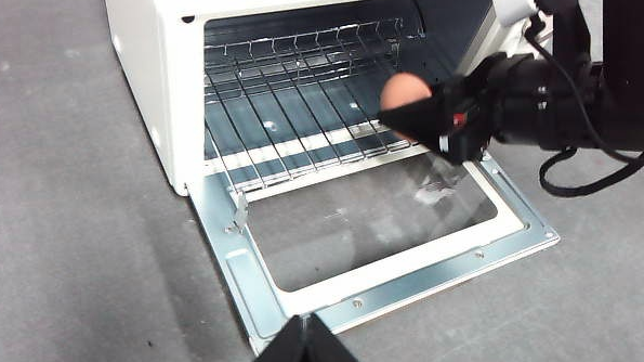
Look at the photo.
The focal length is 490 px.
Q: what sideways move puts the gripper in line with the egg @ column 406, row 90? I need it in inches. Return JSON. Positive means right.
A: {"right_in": 3.4}
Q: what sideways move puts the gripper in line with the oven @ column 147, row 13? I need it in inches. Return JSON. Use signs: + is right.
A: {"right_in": -3.8}
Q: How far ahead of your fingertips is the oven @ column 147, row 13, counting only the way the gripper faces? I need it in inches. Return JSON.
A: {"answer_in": 8.6}
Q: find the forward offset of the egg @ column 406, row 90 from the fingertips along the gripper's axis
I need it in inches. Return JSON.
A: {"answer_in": 12.9}
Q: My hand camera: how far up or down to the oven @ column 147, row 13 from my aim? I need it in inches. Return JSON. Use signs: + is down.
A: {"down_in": -3.0}
